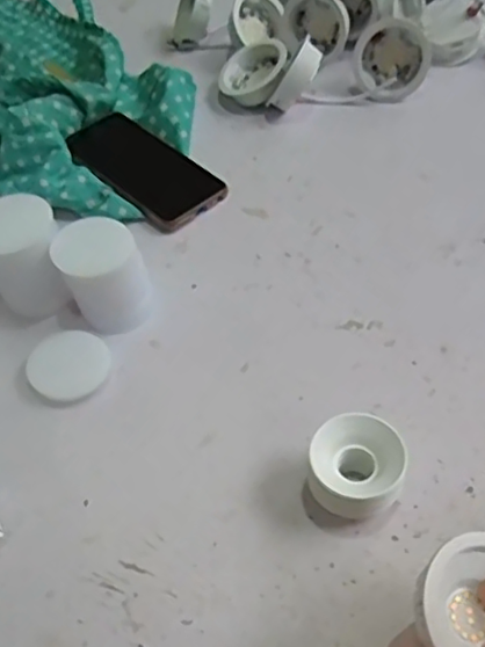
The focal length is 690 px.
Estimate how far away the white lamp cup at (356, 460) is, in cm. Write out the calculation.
Opposite edges: (357, 412), (358, 521)
Real span across the line of sight ≈ 6.7 cm
Span in the image = √((358 - 357)² + (521 - 412)²) = 109 px
Distance = focal length · real span / span in the image = 690 · 6.7 / 109 = 42.4 cm
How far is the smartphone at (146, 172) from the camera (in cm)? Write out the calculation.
Opposite edges: (79, 130), (201, 212)
Real span across the line of sight ≈ 13.7 cm
Span in the image = √((201 - 79)² + (212 - 130)²) = 147 px
Distance = focal length · real span / span in the image = 690 · 13.7 / 147 = 64.3 cm
